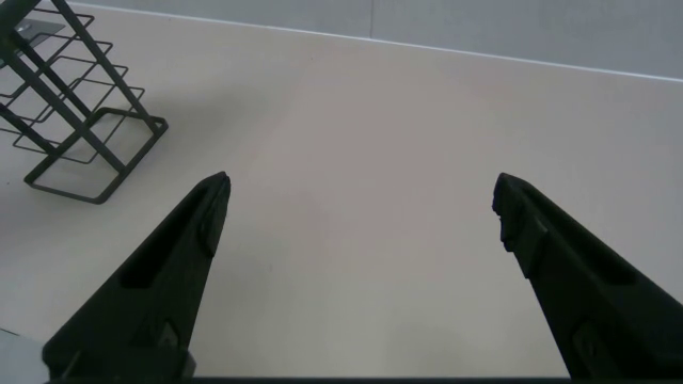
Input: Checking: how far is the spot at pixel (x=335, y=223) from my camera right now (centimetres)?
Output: About 39.1 cm.
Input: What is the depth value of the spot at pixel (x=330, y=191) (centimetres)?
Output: That's 41.7 cm.
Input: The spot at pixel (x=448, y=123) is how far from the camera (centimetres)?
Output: About 47.5 cm from the camera.
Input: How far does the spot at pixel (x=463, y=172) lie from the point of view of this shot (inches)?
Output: Maybe 16.8 in.
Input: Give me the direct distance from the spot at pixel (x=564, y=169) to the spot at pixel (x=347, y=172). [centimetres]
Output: About 26.7 cm, straight-line.
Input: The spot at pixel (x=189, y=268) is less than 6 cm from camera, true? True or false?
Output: False
